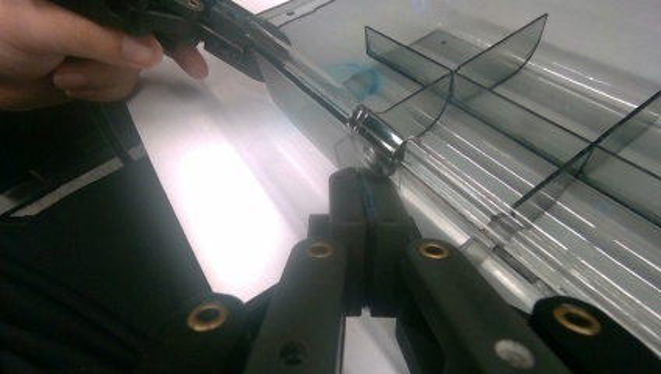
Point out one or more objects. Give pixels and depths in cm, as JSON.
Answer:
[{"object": "shiny latch knob", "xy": [379, 139], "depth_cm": 8.8}]

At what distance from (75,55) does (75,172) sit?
4.242 ft

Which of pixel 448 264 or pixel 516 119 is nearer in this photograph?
pixel 448 264

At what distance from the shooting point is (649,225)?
0.113 m

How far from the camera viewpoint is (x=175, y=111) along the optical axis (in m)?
0.204

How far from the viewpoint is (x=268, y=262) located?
0.130m

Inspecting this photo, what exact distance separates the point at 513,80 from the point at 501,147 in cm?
4.7

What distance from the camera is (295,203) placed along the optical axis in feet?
0.477

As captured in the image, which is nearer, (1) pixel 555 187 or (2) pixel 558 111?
(1) pixel 555 187

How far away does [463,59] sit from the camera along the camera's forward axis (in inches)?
7.19

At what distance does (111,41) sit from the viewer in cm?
15.8

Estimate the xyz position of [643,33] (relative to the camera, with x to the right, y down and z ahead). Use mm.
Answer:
(160, -78, 173)

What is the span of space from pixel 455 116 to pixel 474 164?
0.097ft

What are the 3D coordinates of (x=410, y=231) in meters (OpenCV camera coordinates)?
(0.018, 0.010, 0.076)

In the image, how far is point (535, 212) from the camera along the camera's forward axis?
0.122 m

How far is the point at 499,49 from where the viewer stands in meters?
0.151

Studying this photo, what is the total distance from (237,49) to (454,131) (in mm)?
109

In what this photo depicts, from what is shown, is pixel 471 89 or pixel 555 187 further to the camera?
pixel 471 89
